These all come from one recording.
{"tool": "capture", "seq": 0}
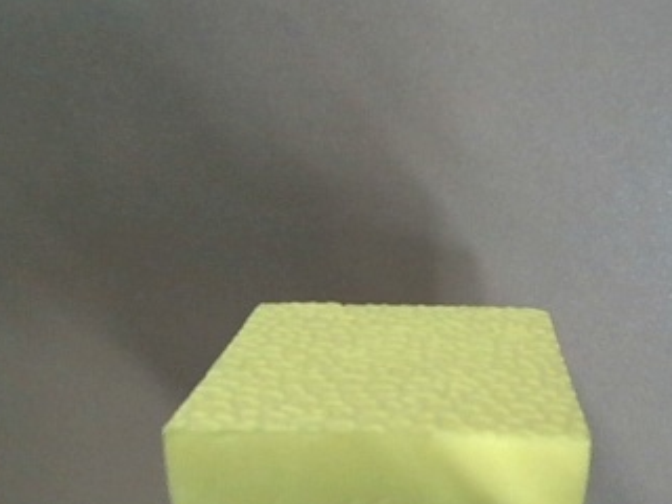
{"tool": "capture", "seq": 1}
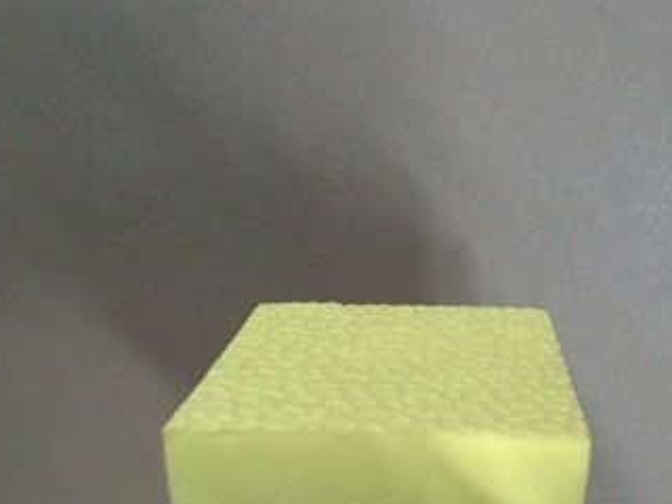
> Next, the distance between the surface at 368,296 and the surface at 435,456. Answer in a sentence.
Taking depth into account, the surface at 368,296 and the surface at 435,456 are 4.6 inches apart.
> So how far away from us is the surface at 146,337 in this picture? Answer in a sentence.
The distance between the lens and the surface at 146,337 is 9.5 inches.
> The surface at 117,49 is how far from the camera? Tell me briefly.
The depth of the surface at 117,49 is 9.0 inches.
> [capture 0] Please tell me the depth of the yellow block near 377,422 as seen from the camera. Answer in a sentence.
Measured from the camera, the yellow block near 377,422 is 4.5 inches away.
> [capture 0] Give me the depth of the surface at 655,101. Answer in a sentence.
The surface at 655,101 lies at roughly 7.8 inches from the camera.
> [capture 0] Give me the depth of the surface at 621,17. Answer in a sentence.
Measured from the camera, the surface at 621,17 is 7.7 inches away.
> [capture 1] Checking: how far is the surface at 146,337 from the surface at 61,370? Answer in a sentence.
Between the surface at 146,337 and the surface at 61,370, the distance is 1.1 inches.
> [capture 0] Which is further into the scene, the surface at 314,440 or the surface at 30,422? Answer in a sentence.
Between the surface at 314,440 and the surface at 30,422, the greater distance from the camera belongs to the surface at 30,422.
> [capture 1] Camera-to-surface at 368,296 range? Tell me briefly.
The surface at 368,296 is at a depth of 8.9 inches.
